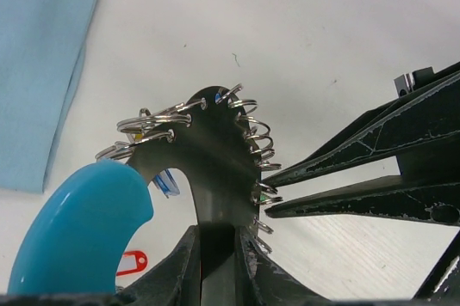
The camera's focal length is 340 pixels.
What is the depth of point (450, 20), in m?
0.381
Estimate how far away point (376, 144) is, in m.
0.139
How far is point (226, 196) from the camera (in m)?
0.140
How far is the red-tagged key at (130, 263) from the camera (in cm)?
34.0
